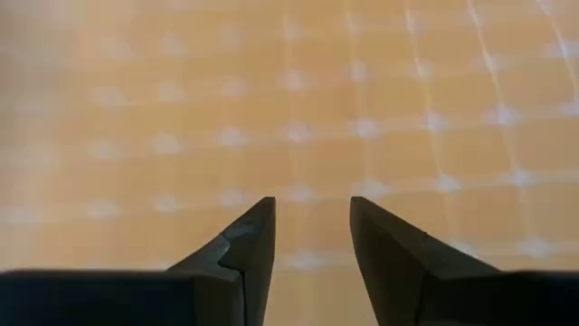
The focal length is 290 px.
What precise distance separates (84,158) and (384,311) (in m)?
0.173

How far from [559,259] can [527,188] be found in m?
0.033

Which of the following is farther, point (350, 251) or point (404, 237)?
point (350, 251)

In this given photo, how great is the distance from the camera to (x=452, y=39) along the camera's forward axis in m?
0.163

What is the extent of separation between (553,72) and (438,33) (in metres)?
0.061

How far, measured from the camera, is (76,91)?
0.587 feet

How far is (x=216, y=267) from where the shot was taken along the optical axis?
0.193ft

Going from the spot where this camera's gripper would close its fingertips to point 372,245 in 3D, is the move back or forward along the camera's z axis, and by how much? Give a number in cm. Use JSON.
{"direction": "back", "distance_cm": 2.3}

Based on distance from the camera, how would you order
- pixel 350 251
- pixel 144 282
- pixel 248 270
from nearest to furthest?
pixel 144 282 < pixel 248 270 < pixel 350 251

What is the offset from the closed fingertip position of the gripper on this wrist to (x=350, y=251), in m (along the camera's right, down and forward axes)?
(0.019, 0.023, 0.030)

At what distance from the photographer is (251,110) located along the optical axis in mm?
164

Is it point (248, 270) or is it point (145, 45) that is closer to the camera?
point (248, 270)

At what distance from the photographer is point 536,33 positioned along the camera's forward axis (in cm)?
15.9

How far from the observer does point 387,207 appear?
0.143m

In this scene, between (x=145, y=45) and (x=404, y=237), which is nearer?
(x=404, y=237)

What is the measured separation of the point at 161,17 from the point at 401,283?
0.661ft

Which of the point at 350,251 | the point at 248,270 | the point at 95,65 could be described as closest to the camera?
the point at 248,270

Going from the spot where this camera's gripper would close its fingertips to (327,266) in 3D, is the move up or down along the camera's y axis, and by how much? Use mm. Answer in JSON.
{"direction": "down", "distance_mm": 30}

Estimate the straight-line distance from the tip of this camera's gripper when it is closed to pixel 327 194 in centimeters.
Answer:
4.0

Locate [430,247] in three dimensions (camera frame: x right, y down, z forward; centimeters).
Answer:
(3.3, 1.9, 6.8)

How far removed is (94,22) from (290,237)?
0.189 m

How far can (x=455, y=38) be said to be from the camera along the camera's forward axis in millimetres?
163

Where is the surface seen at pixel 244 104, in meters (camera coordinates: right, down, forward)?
(-0.024, -0.034, 0.166)

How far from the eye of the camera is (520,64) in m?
0.156

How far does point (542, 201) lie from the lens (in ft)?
0.449

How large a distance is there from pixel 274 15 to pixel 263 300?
0.530 feet

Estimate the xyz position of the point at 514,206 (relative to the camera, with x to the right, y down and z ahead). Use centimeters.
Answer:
(10.7, 2.0, 13.8)
